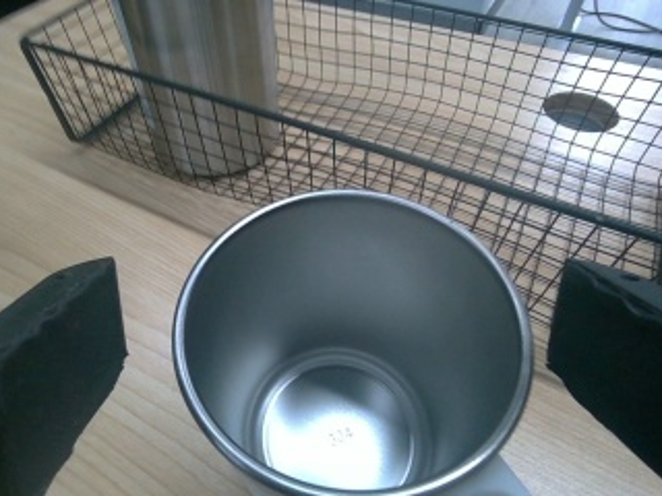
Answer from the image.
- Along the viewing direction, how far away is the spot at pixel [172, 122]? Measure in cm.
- 25.5 cm
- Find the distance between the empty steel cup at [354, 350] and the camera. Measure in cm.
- 18.7 cm
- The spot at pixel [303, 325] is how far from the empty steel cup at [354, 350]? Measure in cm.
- 2.7 cm
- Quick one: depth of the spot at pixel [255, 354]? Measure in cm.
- 16.3 cm
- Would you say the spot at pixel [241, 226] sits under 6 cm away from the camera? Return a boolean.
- false
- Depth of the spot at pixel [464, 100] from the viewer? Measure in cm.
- 34.9 cm
